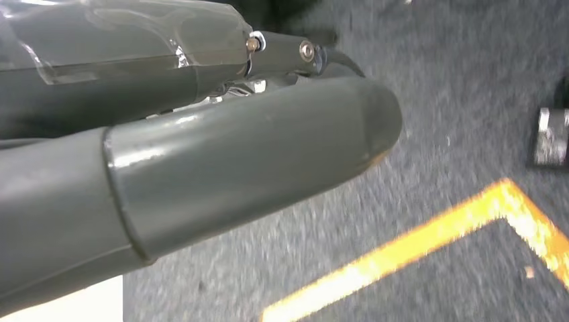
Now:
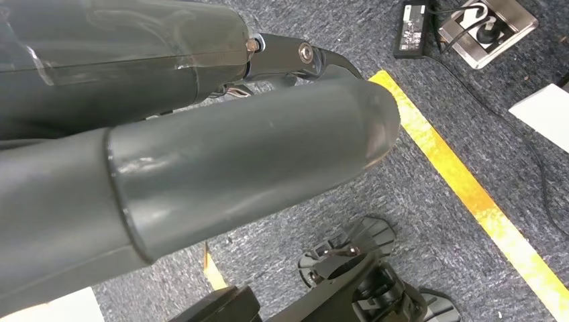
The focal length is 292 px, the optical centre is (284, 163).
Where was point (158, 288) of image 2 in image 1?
out of view
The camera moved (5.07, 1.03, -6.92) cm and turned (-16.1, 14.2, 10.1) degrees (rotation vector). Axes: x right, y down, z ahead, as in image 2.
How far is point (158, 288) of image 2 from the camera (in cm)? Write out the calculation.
Same point in image 1: out of view, so can't triangulate
Depth ≈ 66.7 cm
